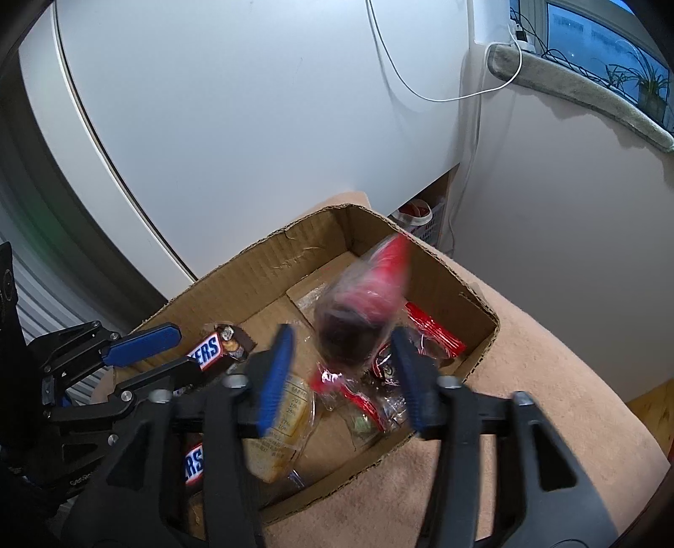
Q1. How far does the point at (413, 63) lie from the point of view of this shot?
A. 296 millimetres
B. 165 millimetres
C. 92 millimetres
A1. A

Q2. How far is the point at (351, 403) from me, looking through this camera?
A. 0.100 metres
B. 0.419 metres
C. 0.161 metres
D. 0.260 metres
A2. C

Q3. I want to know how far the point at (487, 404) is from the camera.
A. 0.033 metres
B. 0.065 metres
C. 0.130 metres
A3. B

